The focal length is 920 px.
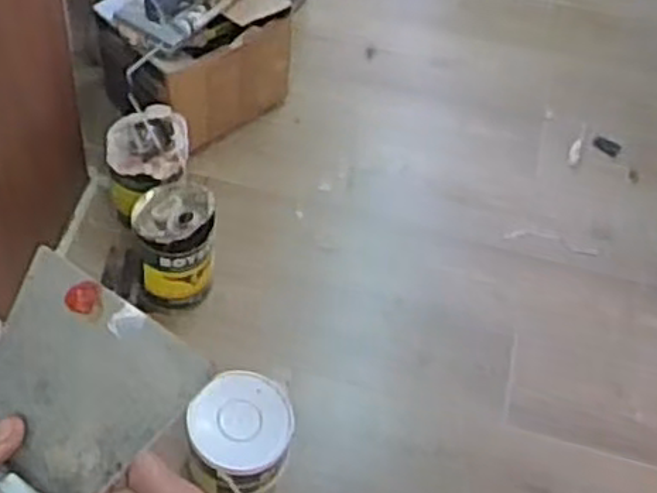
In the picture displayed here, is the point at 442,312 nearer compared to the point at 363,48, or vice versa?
the point at 442,312

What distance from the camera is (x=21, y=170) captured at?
60.26 inches

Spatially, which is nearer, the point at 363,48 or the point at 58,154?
the point at 58,154

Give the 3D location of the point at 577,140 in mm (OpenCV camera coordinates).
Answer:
(529, -233, 2135)

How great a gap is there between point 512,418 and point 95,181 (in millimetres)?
947

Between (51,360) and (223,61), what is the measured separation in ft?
4.956

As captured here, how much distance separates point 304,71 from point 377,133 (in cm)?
26.9

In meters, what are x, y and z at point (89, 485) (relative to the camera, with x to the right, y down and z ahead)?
(-0.113, 0.113, 0.423)

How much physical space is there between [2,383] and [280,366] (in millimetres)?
1367

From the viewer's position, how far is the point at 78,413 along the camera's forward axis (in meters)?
0.429

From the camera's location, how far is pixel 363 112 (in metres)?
2.165

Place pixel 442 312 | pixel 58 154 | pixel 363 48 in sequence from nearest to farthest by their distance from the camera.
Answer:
pixel 58 154 → pixel 442 312 → pixel 363 48

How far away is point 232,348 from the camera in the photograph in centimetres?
180.2

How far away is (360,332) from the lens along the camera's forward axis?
1.838 metres

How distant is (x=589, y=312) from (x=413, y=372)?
0.360m

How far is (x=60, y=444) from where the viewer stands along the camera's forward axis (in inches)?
16.80

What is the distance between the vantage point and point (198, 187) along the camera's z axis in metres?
1.664

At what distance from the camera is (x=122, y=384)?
0.430m

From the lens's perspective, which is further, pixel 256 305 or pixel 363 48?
pixel 363 48

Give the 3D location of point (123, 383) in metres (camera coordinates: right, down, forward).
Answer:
(-0.098, 0.065, 0.430)

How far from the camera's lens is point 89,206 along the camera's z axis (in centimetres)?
189.2

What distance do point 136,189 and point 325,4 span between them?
0.812 m

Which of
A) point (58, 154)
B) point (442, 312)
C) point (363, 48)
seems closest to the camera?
point (58, 154)
